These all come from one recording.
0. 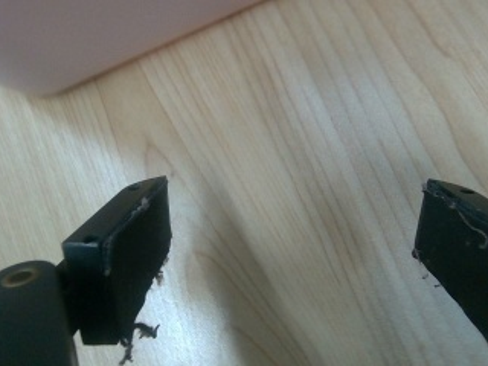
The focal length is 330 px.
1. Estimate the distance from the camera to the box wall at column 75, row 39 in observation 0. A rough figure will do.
Maybe 12 centimetres.
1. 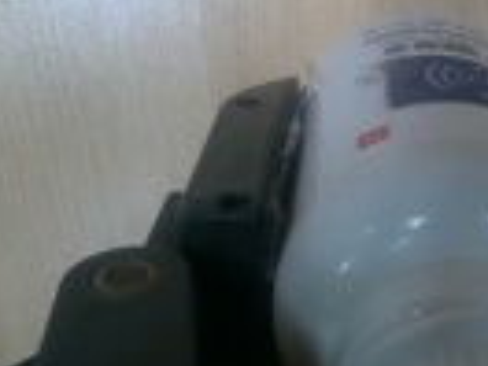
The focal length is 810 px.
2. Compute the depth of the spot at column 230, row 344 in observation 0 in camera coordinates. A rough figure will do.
About 12 centimetres.
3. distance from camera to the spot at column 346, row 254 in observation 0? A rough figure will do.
Estimated at 12 centimetres.
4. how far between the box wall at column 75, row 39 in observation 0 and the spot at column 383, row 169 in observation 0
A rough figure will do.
Around 12 centimetres.
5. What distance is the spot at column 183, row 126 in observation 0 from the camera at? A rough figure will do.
14 centimetres or so.
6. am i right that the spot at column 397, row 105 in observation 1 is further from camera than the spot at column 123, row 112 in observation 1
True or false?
False.
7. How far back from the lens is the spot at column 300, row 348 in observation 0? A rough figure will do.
12 centimetres or so.
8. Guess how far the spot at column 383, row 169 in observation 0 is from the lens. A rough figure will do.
Looks like 13 centimetres.
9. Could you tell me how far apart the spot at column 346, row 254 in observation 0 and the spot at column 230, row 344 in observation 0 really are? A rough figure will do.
Approximately 5 centimetres.
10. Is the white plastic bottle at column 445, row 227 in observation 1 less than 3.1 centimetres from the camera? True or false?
False.
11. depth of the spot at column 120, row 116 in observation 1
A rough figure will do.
Approximately 18 centimetres.
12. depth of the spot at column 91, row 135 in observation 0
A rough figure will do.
Its depth is about 14 centimetres.
